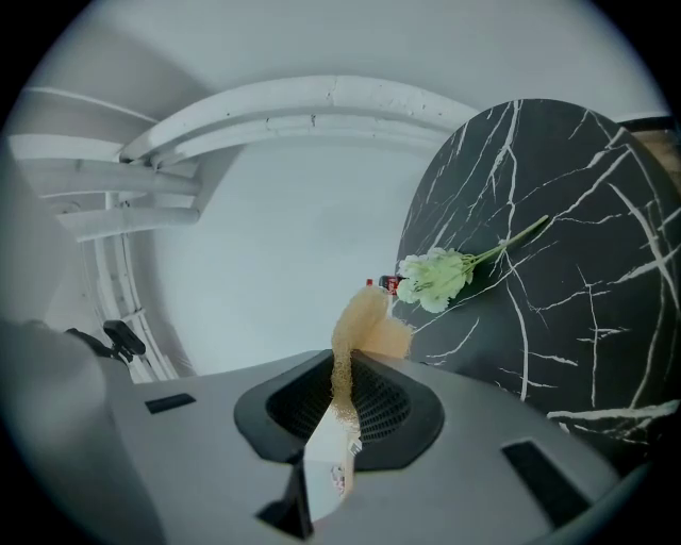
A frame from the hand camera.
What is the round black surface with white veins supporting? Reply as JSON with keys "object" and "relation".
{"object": "flower", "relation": "on"}
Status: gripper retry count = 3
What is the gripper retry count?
The gripper retry count is 3.
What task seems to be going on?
Probably picking up the flower
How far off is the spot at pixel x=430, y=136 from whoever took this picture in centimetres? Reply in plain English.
The distance between the lens and the spot at pixel x=430, y=136 is 40.1cm.
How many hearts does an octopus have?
Three
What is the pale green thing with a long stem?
A flower
